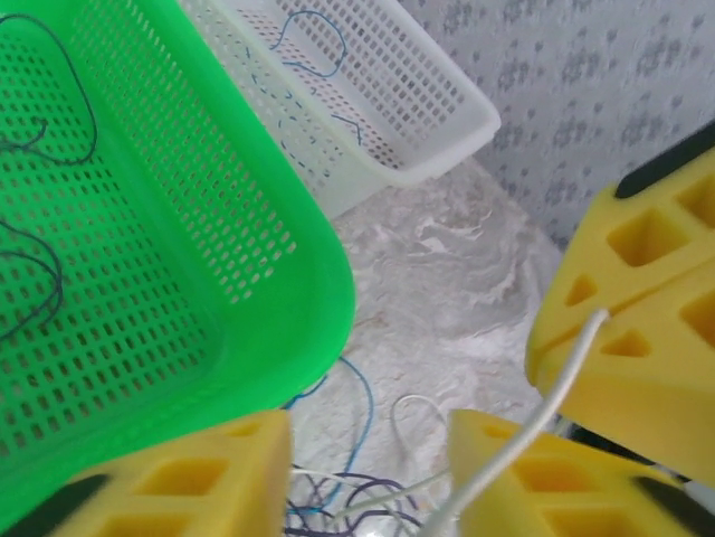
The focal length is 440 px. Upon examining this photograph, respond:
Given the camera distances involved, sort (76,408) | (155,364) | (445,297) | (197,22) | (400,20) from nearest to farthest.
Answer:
(76,408) < (155,364) < (197,22) < (445,297) < (400,20)

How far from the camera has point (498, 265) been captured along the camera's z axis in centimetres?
50.9

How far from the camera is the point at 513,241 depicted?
560mm

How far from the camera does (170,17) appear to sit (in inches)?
10.34

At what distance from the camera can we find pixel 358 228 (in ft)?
1.339

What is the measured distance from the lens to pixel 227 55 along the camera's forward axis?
30.4cm

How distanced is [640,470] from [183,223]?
27.9 cm

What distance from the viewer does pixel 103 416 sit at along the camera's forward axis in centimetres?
21.9

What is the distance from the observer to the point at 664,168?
84mm

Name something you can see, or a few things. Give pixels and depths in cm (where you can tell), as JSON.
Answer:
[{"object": "whitish cable", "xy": [552, 401]}, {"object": "green basket", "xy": [318, 273], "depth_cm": 22.8}]

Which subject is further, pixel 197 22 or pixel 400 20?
pixel 400 20

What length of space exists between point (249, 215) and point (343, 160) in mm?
76

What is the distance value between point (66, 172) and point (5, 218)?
0.160ft

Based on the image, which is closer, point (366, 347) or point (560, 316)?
point (560, 316)

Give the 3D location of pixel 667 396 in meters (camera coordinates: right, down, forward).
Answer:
(0.044, 0.018, 0.063)

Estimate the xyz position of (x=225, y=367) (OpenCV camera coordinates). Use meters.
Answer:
(-0.082, 0.058, 0.260)

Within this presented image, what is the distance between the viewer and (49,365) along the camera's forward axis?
21.7 centimetres

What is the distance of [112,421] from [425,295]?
0.885ft
